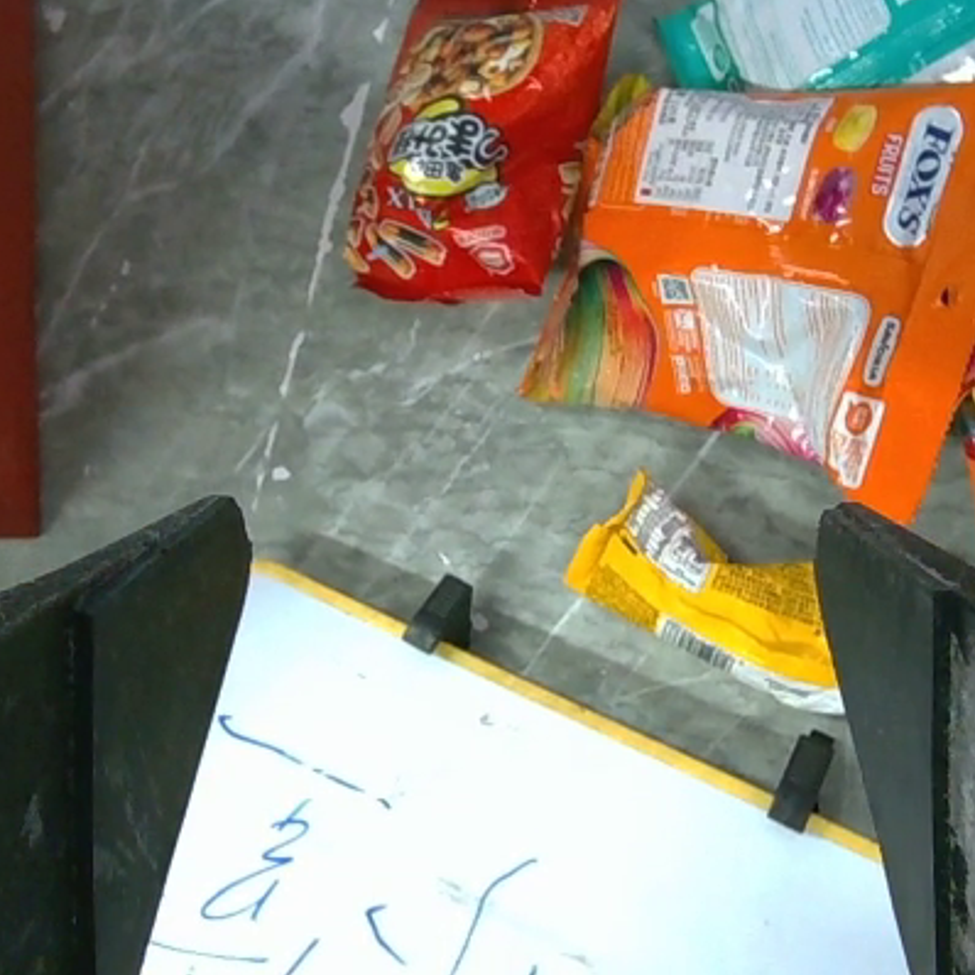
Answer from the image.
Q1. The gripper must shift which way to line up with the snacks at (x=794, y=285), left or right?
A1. right

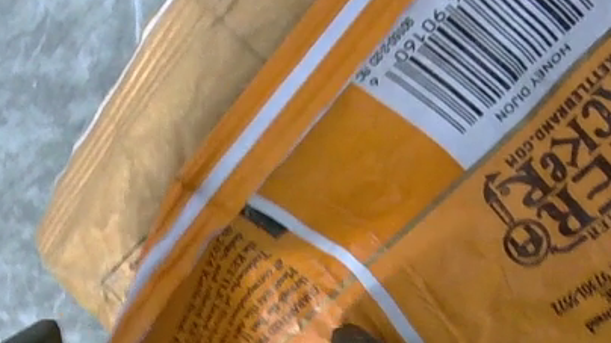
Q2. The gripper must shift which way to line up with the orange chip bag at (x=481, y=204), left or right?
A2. right

